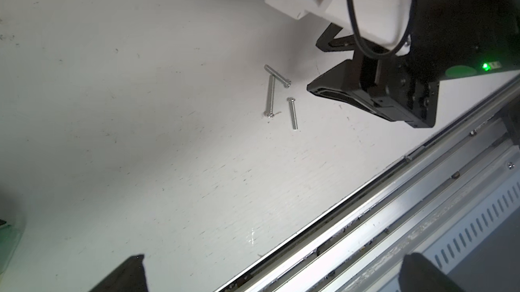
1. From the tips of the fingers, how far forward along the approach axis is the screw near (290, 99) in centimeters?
21.2
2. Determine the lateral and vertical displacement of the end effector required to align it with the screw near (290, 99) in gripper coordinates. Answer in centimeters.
1.5 right; 3.0 down
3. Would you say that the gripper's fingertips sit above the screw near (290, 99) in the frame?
no
